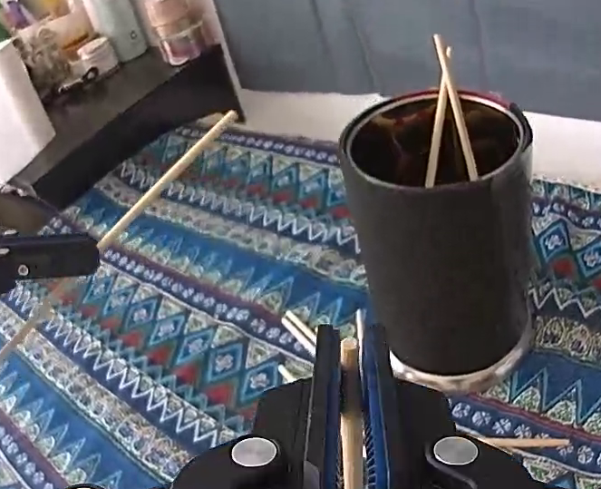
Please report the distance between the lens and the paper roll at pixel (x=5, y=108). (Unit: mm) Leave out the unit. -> 615
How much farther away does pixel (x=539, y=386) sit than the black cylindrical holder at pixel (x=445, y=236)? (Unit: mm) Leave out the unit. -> 59
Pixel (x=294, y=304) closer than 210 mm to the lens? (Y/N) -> N.
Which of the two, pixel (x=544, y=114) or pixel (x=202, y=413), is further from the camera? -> pixel (x=544, y=114)
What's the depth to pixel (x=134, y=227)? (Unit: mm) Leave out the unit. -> 597
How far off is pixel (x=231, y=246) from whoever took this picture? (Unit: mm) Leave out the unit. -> 527
